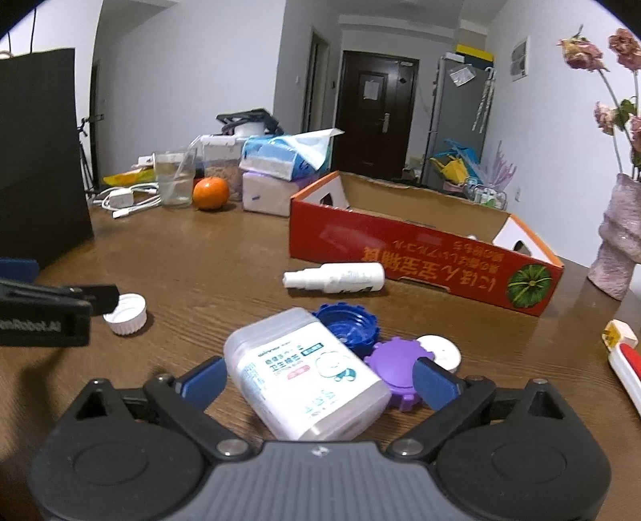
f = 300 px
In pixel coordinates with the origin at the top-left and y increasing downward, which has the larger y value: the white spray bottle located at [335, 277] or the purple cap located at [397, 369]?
The purple cap

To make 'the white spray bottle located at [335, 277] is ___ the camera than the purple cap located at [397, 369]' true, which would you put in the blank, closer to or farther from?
Farther from

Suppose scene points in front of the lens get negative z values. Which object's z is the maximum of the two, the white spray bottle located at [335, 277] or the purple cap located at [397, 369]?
The purple cap

